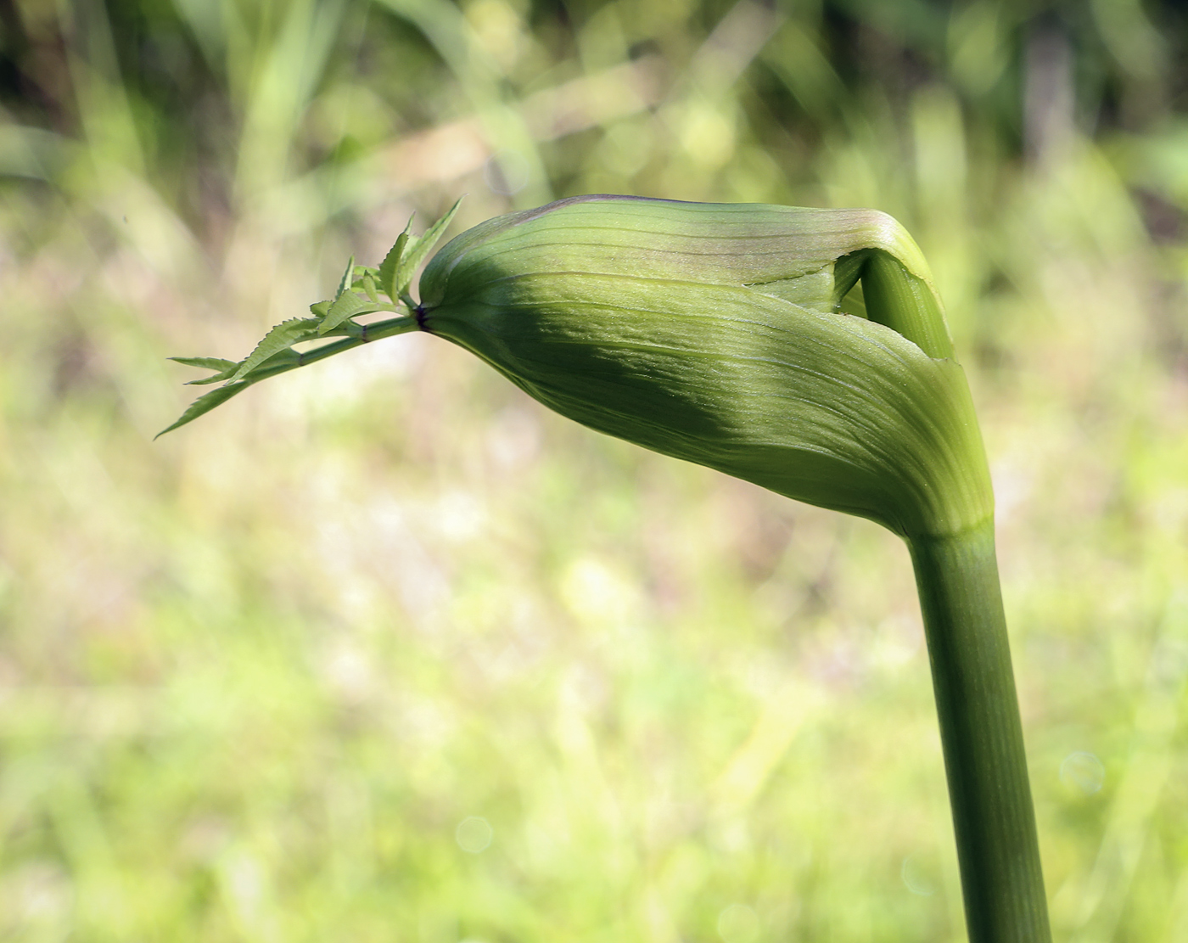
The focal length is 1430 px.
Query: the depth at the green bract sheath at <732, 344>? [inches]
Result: ~8.2 inches
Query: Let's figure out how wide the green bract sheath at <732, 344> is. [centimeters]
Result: ~3.9 centimeters
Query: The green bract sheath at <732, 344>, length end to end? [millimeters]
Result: ~84 millimeters
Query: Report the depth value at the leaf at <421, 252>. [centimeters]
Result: ~21.4 centimeters
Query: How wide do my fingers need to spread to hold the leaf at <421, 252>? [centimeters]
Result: ~0.5 centimeters
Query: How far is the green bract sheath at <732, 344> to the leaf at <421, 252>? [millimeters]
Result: ~49 millimeters
